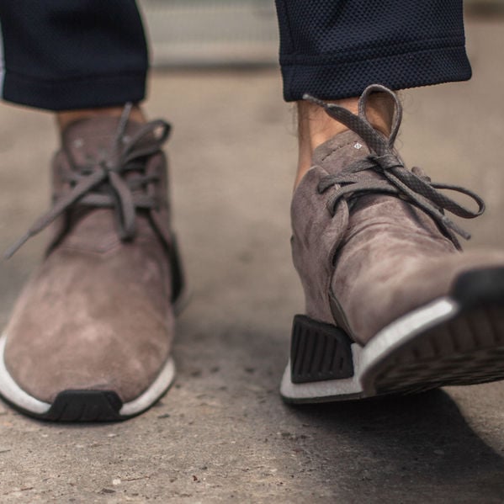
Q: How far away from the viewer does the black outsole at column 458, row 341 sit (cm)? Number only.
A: 67
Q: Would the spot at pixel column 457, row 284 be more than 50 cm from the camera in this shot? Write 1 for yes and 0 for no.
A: 1
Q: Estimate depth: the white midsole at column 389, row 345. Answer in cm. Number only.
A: 68
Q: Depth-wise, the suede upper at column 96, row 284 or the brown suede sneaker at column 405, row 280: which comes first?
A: brown suede sneaker
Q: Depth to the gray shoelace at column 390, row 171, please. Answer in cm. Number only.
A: 80
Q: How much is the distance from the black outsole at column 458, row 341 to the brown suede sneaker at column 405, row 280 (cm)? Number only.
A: 5
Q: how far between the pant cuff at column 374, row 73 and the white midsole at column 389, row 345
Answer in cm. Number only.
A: 21
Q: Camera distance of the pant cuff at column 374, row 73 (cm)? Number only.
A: 81
